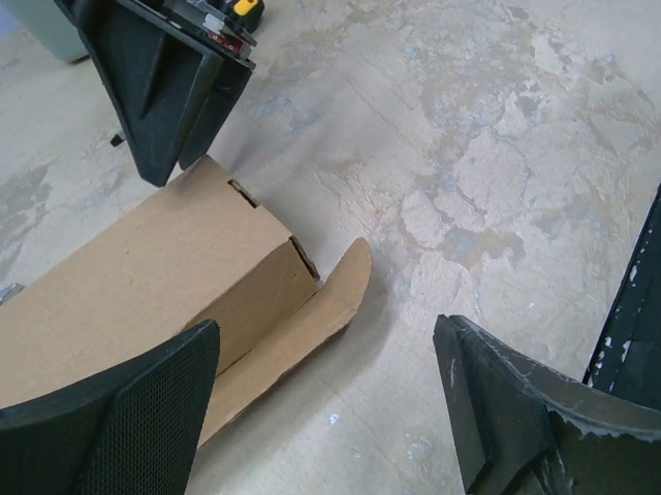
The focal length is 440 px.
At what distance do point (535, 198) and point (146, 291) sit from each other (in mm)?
229

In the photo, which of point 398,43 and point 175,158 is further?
point 398,43

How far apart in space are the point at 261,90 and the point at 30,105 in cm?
25.1

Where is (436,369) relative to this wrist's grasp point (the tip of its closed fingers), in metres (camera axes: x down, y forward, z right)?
(0.038, 0.078, 0.054)

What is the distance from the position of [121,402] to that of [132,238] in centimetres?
17.9

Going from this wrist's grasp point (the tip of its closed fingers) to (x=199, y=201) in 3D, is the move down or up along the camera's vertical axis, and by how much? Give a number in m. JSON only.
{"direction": "up", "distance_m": 0.052}

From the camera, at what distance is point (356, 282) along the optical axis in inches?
9.87

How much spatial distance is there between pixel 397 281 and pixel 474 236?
0.179ft

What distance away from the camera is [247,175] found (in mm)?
335

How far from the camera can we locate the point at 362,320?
0.251m

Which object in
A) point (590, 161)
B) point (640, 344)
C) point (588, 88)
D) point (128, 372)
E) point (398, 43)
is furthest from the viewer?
point (398, 43)

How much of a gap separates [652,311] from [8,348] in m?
0.325

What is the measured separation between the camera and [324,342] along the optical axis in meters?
0.248

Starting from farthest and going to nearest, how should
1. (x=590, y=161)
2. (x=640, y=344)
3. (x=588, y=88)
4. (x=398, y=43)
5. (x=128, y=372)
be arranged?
(x=398, y=43), (x=588, y=88), (x=590, y=161), (x=640, y=344), (x=128, y=372)

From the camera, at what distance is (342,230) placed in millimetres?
288

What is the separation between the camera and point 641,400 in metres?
0.192

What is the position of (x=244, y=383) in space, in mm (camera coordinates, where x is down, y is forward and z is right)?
(71, 235, -45)

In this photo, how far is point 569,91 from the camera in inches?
12.08

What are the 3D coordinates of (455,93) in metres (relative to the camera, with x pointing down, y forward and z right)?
(-0.117, 0.331, 0.095)

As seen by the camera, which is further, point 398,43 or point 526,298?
point 398,43

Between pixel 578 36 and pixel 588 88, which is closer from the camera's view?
pixel 588 88

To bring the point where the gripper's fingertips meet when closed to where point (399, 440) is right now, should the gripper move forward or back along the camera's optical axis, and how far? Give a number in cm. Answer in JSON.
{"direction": "forward", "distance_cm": 6.4}

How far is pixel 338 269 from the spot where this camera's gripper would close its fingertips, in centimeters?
12.0

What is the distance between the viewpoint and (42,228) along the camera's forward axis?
35.4cm

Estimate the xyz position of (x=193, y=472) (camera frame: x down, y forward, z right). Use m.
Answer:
(0.115, 0.227, -0.069)

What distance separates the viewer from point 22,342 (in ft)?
0.757

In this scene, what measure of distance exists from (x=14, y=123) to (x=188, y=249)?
33.2cm
